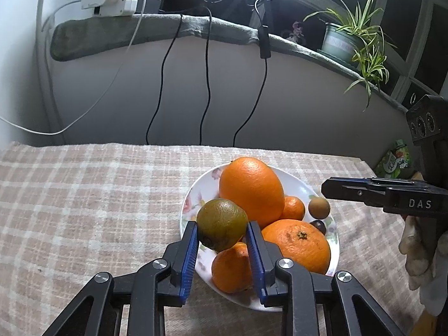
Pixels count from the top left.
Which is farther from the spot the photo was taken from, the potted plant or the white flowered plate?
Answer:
potted plant
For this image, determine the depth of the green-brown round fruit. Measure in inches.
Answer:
4.4
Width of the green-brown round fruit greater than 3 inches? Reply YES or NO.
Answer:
NO
